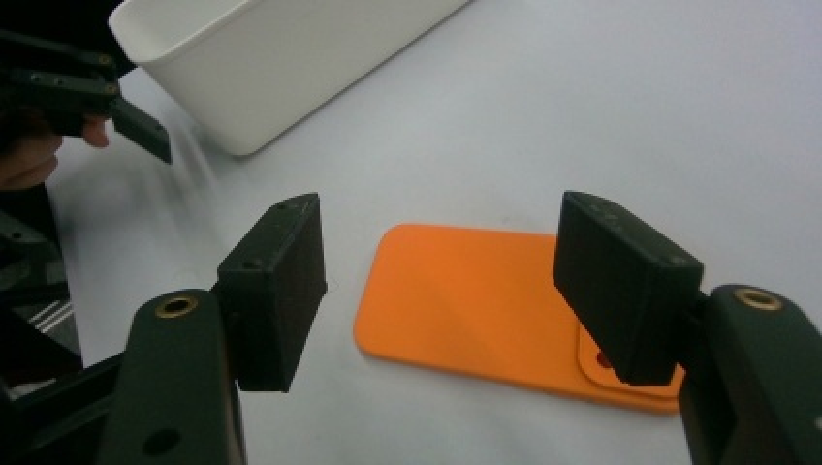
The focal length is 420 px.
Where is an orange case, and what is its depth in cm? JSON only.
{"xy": [466, 314], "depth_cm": 20.1}
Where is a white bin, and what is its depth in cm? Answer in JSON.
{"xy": [252, 61], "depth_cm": 26.8}
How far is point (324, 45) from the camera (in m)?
0.291
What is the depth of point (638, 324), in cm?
7.7
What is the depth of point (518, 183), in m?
0.247
